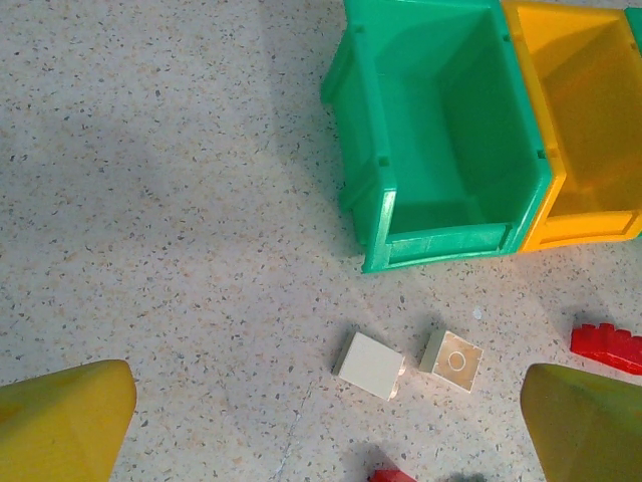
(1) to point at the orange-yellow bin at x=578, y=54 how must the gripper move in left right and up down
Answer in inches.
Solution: Right 8.6 in, up 2.5 in.
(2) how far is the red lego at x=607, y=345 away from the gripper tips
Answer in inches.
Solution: About 11.5 in.
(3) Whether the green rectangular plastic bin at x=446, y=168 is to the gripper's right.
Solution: Yes.
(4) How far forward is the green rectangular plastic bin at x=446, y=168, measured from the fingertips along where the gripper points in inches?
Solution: About 9.9 in.
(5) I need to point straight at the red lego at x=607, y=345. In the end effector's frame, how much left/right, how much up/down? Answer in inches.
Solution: Right 8.3 in, down 5.1 in.
